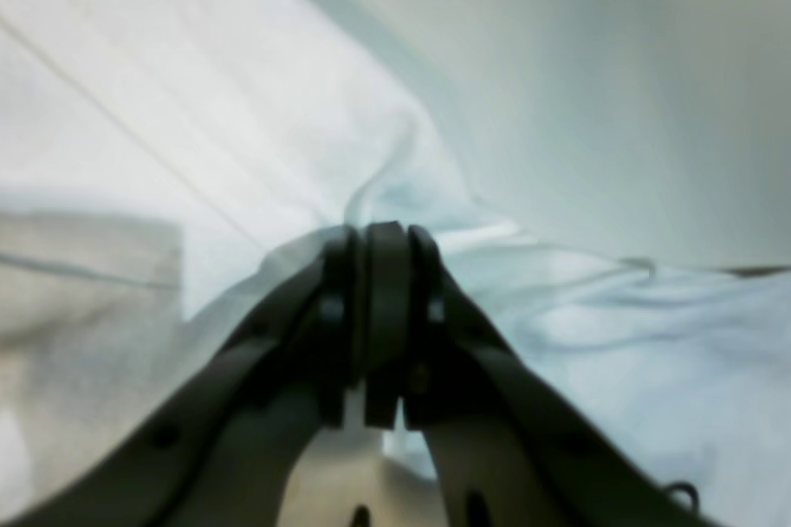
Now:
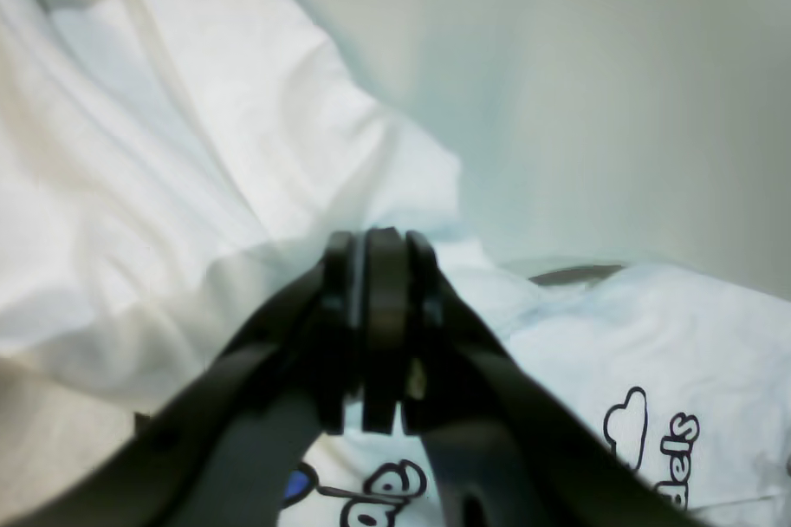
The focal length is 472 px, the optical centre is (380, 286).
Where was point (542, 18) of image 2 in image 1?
out of view
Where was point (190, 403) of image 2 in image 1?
on the gripper
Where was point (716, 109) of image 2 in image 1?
out of view
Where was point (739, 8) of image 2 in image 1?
out of view
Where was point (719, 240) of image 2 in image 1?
out of view
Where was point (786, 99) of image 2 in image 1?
out of view
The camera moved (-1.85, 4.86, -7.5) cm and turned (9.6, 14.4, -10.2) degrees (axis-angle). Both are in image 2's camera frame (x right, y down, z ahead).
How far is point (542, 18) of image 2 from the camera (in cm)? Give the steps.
Same point in image 1: out of view, so can't triangulate
Depth ≈ 22.3 cm
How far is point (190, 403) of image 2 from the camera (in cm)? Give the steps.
Same point in image 1: it moves with the camera, so can't triangulate
Depth ≈ 6.8 cm
